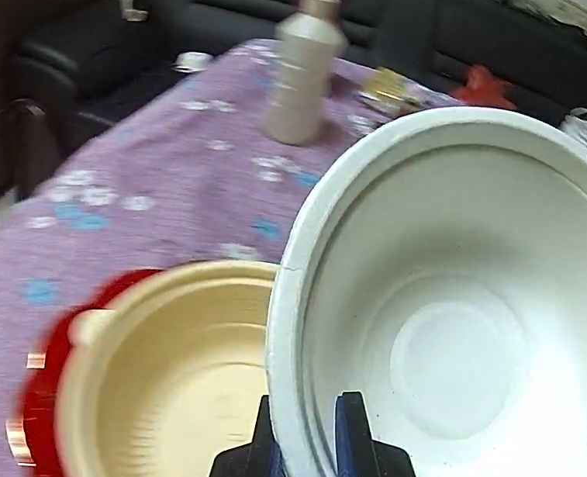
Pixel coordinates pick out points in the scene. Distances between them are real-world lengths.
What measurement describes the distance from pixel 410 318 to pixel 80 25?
1.490 meters

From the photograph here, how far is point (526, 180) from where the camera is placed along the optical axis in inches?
5.99

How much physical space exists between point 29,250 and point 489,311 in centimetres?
30.2

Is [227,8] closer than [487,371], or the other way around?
[487,371]

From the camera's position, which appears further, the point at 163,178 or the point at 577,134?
the point at 577,134

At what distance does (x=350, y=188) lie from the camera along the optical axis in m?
0.127

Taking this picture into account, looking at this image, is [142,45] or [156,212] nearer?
[156,212]

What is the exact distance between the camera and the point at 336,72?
27.32 inches

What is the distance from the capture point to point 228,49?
4.828ft

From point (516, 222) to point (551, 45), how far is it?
158.7 centimetres

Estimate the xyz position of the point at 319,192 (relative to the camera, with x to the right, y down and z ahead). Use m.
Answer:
(0.006, -0.012, 0.123)

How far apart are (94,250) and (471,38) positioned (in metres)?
1.452

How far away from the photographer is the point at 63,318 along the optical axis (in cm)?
23.2

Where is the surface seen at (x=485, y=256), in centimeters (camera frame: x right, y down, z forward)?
(7.0, 0.6, 16.6)

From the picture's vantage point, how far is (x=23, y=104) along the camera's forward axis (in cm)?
121.6

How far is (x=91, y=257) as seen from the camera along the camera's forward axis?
1.047 ft

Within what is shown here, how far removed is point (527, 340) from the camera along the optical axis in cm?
16.4

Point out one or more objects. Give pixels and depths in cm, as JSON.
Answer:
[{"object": "pale bottle", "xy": [305, 84], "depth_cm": 47.3}, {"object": "cream bowl", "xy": [177, 386], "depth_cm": 22.1}, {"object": "table", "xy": [191, 178], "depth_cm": 41.3}]
